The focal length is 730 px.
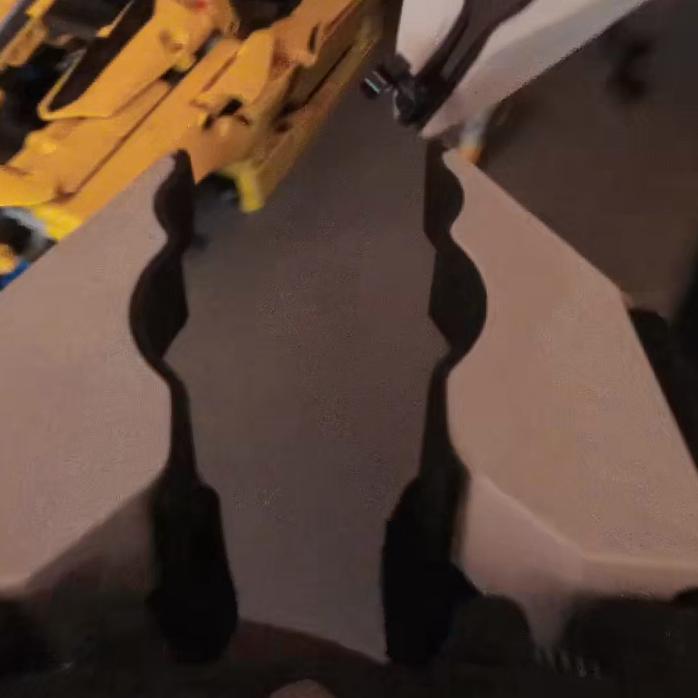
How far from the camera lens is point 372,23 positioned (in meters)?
0.275

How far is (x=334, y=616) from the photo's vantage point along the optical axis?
18.8 cm

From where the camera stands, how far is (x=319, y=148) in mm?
263

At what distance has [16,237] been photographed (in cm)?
23.3

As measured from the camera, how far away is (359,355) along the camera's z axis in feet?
0.725

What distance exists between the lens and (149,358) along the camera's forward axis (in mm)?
90

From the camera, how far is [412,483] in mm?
202

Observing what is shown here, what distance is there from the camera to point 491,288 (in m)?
0.098

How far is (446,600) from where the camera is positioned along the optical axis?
187 mm
